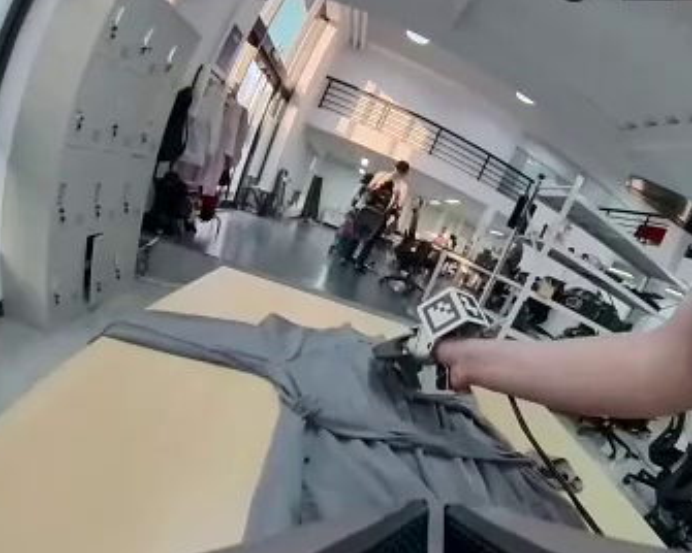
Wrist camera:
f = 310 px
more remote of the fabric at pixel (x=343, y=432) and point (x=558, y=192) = point (x=558, y=192)
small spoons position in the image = Not found
